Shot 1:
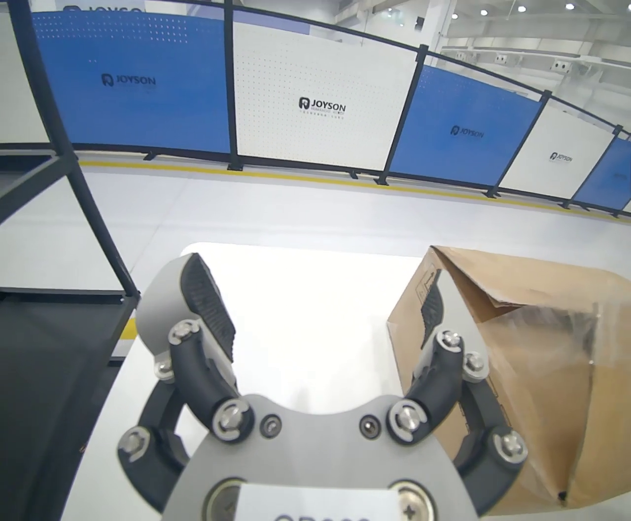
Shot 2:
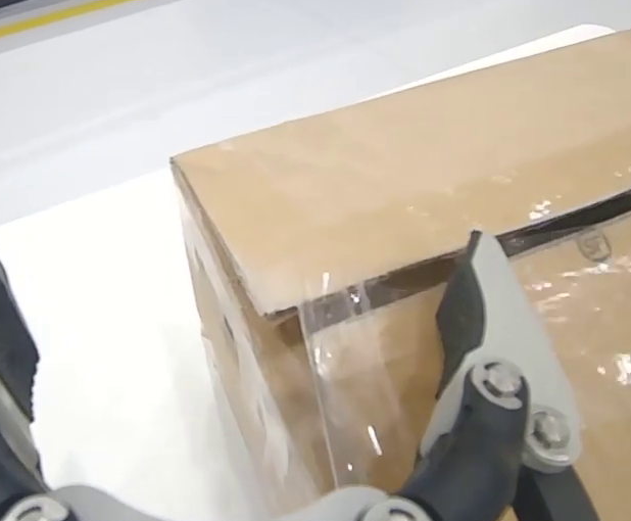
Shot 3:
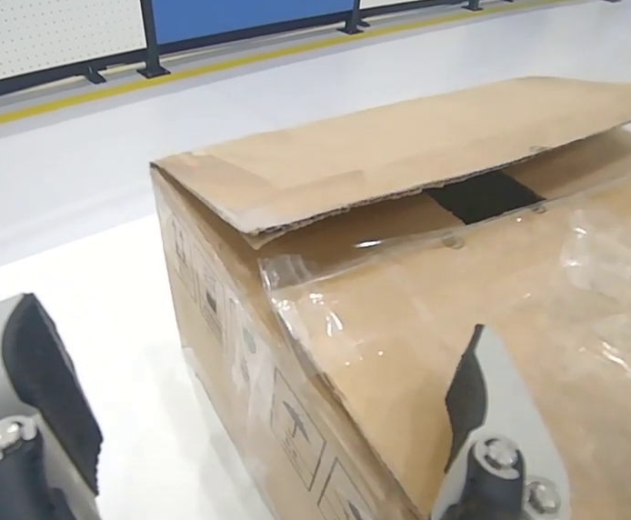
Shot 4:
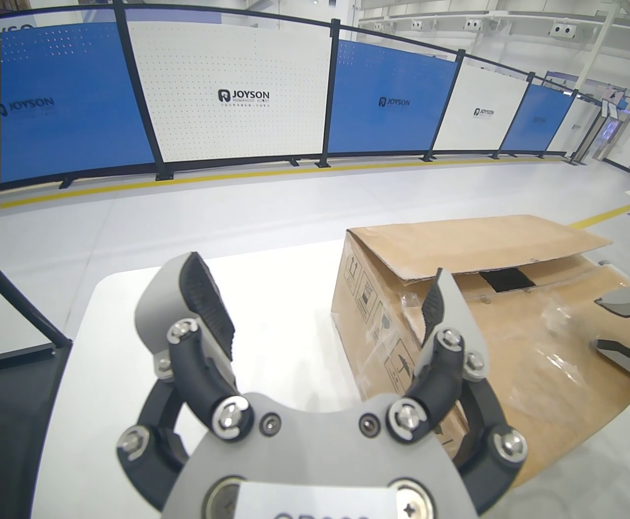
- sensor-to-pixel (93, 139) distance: 1.578m
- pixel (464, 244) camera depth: 0.241m
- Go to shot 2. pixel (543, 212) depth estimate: 0.168m
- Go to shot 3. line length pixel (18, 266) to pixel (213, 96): 1.971m
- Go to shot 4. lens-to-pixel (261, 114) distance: 1.967m
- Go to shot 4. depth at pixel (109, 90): 1.452m
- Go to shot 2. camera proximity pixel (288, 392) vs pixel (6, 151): pixel (288, 392)
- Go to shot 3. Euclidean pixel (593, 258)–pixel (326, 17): 3.152m
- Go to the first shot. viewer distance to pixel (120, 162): 1.910m
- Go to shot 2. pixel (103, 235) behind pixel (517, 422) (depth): 0.301m
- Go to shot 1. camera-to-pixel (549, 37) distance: 3.528m
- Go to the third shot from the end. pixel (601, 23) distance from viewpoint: 1.968m
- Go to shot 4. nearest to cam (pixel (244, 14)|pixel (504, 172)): pixel (244, 14)
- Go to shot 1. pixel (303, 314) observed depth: 0.375m
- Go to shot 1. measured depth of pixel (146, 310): 0.081m
